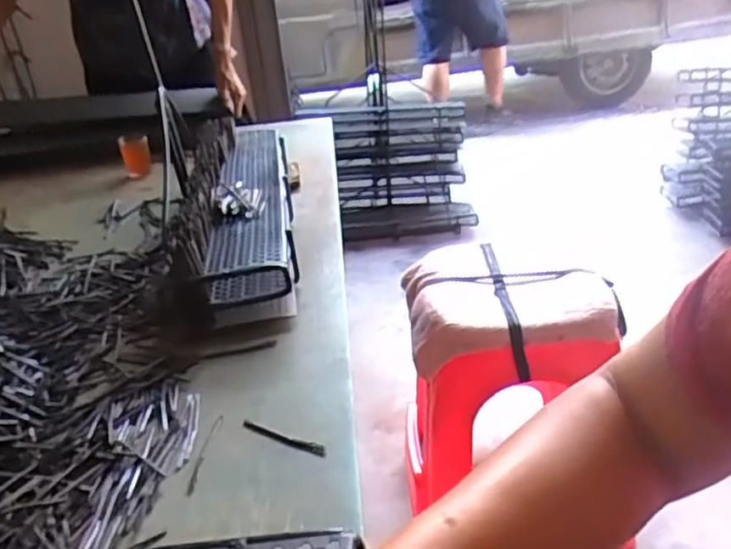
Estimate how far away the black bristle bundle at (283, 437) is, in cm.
60.3
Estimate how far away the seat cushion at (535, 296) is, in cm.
110.2
